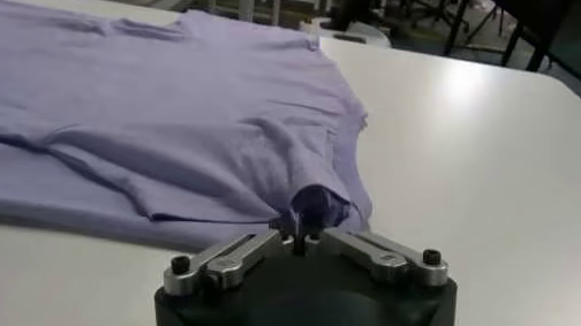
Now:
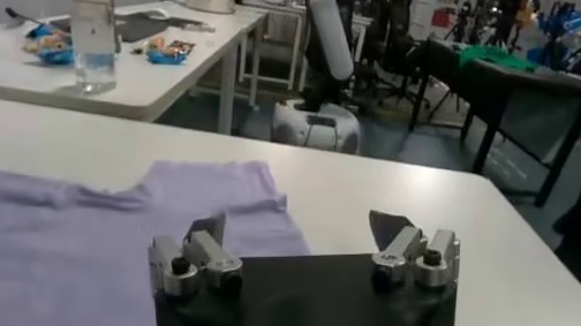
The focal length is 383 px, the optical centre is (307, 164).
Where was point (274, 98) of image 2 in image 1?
[299, 17]
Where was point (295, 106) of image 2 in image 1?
[321, 25]
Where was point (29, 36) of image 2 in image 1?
out of view
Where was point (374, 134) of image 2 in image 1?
hidden
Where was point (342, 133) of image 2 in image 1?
hidden
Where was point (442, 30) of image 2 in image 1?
out of view
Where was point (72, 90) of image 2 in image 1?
out of view
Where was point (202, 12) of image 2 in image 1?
out of view
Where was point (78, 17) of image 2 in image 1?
out of view
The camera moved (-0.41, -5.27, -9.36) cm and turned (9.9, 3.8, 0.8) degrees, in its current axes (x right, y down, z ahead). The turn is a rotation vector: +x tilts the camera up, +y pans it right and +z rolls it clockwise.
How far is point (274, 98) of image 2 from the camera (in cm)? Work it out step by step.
In image 1: (299, 17)
Lens distortion: small
Corrected for the turn = (299, 17) rotated by (-9.9, -3.8, -0.8) degrees = (273, 89)
Parallax in y = 89 − 98 = -9 px, too small to triangulate
Estimated depth ≈ 352.1 cm
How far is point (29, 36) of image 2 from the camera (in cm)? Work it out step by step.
In image 1: out of view, so can't triangulate
Estimated depth ≈ 95.5 cm
